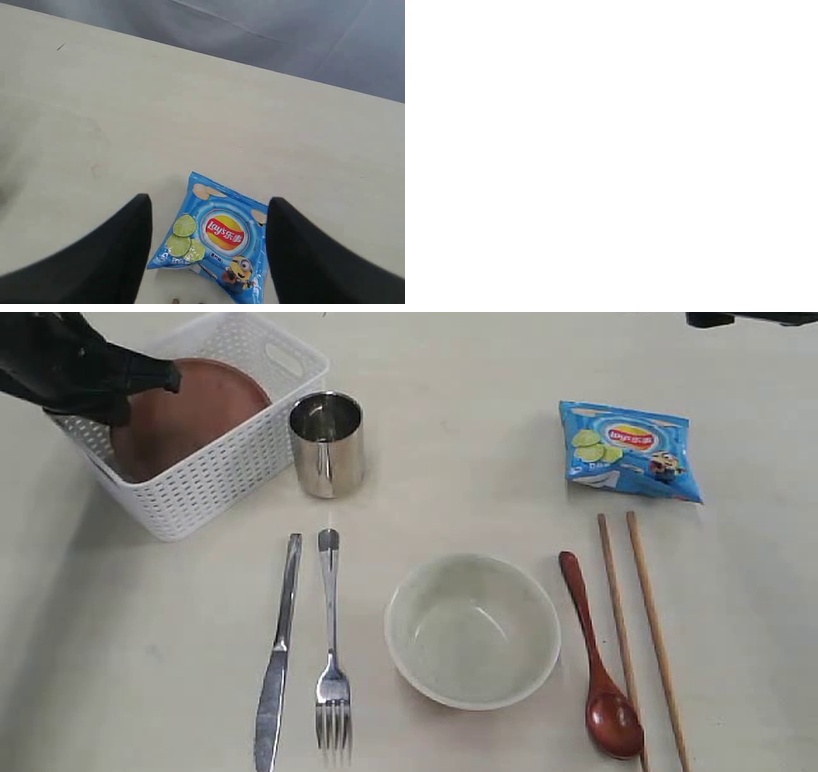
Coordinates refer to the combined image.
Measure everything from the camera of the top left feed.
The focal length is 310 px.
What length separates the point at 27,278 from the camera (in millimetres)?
61

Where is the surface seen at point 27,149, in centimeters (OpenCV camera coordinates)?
(-23.6, 1.5, 42.8)

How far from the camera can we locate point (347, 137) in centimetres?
52.6

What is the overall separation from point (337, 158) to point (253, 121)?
0.474ft

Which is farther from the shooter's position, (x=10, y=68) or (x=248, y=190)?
(x=10, y=68)

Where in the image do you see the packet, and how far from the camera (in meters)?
(218, 238), 0.341 meters

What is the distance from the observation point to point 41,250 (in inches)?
13.90

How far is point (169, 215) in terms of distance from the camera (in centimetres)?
39.8

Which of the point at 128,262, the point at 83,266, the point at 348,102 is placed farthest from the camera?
the point at 348,102

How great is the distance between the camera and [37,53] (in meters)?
0.540

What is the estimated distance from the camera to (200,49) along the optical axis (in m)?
0.939

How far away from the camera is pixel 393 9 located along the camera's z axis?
721 mm

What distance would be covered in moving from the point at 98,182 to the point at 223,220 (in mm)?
174

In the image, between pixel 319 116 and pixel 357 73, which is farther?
pixel 357 73

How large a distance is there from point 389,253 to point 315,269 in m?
0.421

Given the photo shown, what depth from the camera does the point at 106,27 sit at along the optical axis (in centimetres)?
90.5

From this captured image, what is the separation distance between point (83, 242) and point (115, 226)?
0.42 inches

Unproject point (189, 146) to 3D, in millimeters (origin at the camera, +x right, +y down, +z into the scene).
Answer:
(-18, 12, 469)
